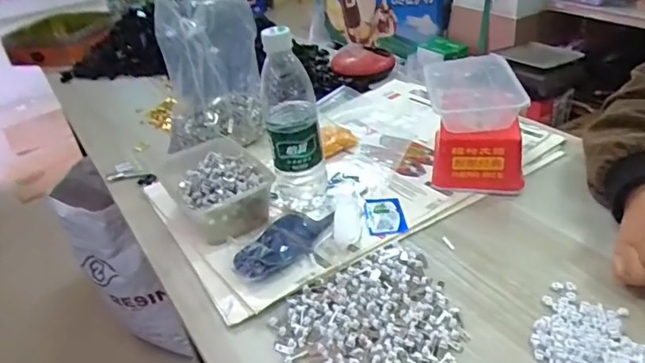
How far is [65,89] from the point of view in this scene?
992mm

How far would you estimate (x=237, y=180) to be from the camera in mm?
589

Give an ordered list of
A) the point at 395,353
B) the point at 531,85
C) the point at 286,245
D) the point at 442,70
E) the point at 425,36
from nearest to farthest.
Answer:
the point at 395,353 → the point at 286,245 → the point at 442,70 → the point at 531,85 → the point at 425,36

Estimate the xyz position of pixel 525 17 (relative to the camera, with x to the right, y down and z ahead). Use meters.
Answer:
(0.802, -0.645, 1.946)

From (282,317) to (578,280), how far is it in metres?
0.300

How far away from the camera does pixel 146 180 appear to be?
2.379ft

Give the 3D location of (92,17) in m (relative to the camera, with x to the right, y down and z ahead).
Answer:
(-0.586, -0.416, 1.256)

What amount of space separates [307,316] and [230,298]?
0.085 meters

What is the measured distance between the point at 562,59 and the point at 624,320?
1.634 meters

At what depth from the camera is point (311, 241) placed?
56.9 cm

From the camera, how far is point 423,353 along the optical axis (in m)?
0.439

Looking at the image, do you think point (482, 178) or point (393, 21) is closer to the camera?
point (482, 178)

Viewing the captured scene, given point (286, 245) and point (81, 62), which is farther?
point (81, 62)

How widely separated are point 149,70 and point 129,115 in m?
0.179

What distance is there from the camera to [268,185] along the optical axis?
23.08 inches

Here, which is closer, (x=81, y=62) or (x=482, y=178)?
(x=482, y=178)

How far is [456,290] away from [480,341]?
0.063 metres

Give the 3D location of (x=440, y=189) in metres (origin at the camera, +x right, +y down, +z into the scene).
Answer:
(0.153, 0.010, 0.637)

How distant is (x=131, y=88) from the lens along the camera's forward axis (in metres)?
1.007

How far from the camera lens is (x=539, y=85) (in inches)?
63.49

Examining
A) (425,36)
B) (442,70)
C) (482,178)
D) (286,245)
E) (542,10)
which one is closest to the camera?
(286,245)

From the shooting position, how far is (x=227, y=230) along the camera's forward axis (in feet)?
1.926

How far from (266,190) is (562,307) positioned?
335 mm
